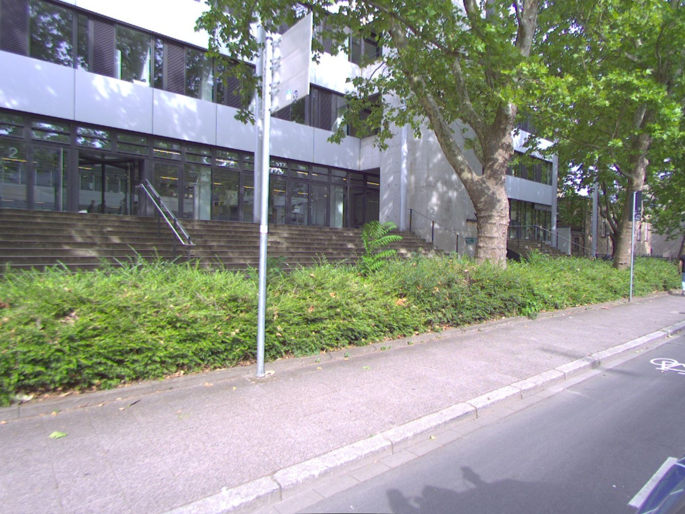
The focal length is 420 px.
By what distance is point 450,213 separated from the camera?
20041 mm

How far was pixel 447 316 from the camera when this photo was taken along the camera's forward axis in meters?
6.81

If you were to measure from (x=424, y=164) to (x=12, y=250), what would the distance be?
1578 cm

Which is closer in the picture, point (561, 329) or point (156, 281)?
point (156, 281)

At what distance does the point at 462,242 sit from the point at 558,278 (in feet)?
31.5

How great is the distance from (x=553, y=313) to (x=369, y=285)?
4.97m

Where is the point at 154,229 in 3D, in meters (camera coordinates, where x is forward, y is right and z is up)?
(11.76, -5.17, 0.72)

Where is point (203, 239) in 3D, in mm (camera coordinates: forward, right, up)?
(11980, -3897, 470)

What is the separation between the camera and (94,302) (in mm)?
4166

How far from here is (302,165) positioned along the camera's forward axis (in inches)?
841

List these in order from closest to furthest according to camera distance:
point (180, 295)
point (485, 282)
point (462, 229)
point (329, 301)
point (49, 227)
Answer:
1. point (180, 295)
2. point (329, 301)
3. point (485, 282)
4. point (49, 227)
5. point (462, 229)

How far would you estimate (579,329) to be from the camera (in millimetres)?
7754

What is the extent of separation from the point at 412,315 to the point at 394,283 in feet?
2.37

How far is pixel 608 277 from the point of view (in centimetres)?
1262

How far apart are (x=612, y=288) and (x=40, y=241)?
14825 millimetres

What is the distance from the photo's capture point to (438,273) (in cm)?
752

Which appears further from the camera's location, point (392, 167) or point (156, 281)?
point (392, 167)

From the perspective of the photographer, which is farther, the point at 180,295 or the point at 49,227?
the point at 49,227

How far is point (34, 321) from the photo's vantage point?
3807mm

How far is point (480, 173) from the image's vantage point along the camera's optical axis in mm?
9397

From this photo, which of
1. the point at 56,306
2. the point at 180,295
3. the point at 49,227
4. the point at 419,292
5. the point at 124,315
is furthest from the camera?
the point at 49,227

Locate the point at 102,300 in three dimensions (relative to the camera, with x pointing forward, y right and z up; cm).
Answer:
(429, -240, -42)

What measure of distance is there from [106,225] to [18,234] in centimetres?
197
